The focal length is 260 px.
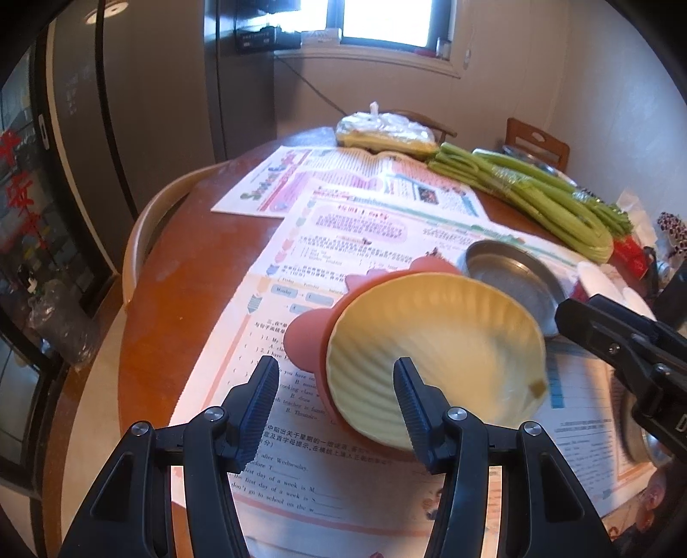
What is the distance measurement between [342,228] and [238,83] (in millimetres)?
851

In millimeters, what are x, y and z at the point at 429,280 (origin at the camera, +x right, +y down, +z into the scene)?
(67, -10, 188)

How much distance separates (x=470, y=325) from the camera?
0.178 m

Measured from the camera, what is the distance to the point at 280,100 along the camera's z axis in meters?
1.057

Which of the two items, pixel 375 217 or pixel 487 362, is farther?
pixel 375 217

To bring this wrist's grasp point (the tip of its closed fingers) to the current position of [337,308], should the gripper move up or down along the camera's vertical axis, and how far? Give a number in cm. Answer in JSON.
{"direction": "up", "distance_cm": 2.5}

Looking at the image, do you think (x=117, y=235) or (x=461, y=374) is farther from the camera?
(x=117, y=235)

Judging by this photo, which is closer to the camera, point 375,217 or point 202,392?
point 202,392

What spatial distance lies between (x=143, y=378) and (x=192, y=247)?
15.2 cm

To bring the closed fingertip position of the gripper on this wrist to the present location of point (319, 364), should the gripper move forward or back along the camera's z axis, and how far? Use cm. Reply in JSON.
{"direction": "forward", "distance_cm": 2.0}

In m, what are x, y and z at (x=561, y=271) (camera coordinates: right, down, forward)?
(0.311, -0.031, 0.274)

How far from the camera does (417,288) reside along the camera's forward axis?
187mm

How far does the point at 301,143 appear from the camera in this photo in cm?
48.9

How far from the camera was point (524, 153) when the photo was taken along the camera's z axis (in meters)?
0.509

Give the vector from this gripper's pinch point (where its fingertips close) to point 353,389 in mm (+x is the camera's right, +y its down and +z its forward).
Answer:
(8, 18, 11)

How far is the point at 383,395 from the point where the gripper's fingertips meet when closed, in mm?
36

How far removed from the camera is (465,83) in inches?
35.27

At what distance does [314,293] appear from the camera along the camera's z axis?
0.720ft

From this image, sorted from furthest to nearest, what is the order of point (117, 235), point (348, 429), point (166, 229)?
point (117, 235) → point (166, 229) → point (348, 429)

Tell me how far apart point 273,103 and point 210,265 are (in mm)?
1227

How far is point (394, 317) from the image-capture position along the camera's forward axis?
180 millimetres

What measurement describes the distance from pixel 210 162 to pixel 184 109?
209 mm

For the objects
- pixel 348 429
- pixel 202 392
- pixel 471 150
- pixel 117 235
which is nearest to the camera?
pixel 348 429

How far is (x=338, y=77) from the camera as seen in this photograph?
97.1 cm

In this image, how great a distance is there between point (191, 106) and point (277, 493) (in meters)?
0.893

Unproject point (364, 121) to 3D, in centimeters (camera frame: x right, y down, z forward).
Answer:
(5.1, -35.2, 45.7)
